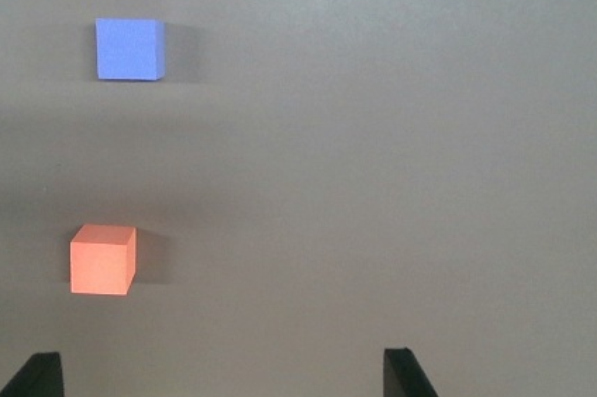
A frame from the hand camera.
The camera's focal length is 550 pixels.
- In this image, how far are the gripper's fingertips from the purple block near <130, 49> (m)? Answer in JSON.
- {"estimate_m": 0.442}
